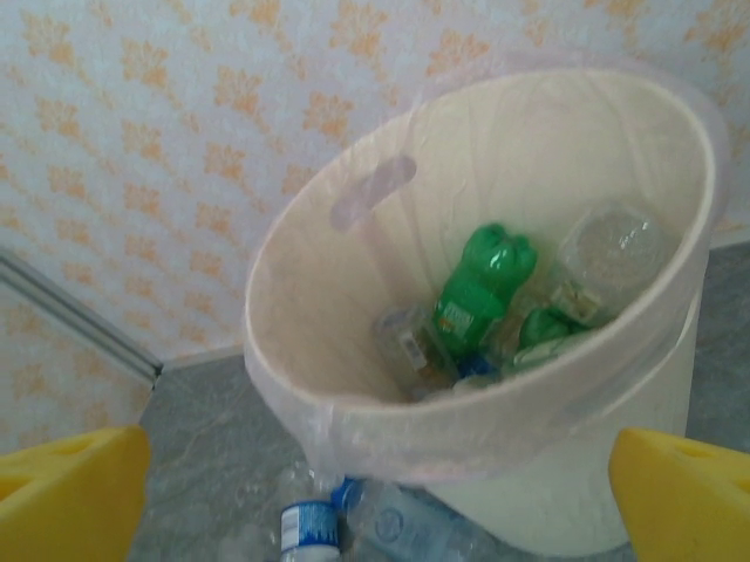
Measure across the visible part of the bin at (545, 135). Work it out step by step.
Physical size ≈ 25.2 cm
Edges: (261, 248), (691, 326)
Size in the image = √((691 - 261)² + (326 - 248)²) = 437 px
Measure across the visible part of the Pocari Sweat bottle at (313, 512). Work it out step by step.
Physical size ≈ 5.3 cm
Edges: (281, 514), (335, 511)
Size in the image = √((335 - 281)² + (514 - 511)²) = 54 px
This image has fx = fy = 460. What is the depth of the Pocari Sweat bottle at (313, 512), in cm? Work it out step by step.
Distance = focal length × physical size / size in the image = 460 × 5.3 / 54 = 45.1 cm
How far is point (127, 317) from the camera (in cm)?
78.4
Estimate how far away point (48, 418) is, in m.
0.70
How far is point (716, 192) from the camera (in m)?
0.18
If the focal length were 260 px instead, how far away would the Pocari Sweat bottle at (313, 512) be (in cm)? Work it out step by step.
Distance = focal length × physical size / size in the image = 260 × 5.3 / 54 = 25.5 cm
